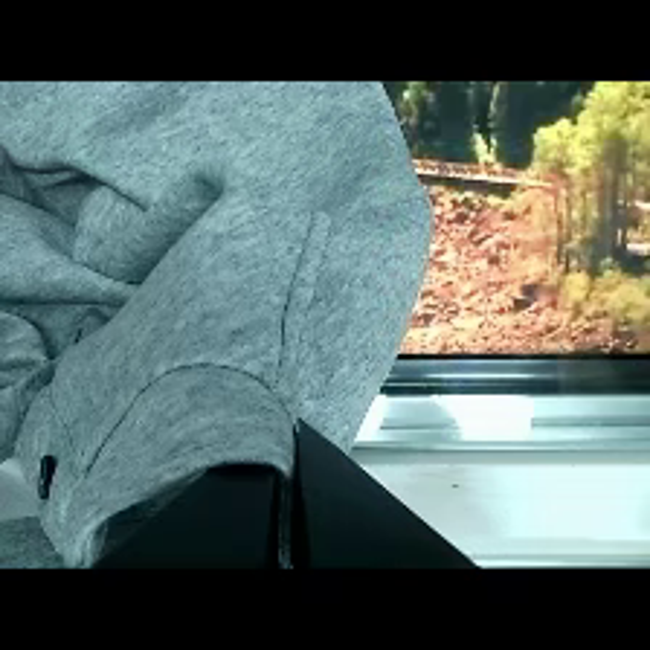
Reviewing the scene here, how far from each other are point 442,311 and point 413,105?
0.379 feet

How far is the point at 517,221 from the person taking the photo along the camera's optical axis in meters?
0.37

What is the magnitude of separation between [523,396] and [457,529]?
0.10 m

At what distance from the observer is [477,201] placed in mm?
366

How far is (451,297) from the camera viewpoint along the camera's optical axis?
38.6 cm

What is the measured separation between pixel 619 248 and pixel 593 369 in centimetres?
7.4

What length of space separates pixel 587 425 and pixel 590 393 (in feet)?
0.07

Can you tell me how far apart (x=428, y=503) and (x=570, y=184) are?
0.21m

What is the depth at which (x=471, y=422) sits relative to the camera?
41.4 cm

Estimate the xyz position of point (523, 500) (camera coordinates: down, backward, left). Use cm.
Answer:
(9.1, -42.9, -15.5)

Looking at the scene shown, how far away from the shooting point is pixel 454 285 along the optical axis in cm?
38.4

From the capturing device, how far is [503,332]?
1.294 feet

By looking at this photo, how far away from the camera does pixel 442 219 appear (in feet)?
1.21

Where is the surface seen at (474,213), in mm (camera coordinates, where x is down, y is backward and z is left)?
(-81, -368, -106)

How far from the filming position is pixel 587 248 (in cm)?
37.6

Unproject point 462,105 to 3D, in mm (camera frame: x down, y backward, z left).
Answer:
(-132, -347, -93)

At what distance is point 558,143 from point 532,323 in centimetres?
10.1

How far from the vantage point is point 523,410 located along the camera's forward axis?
0.41 metres
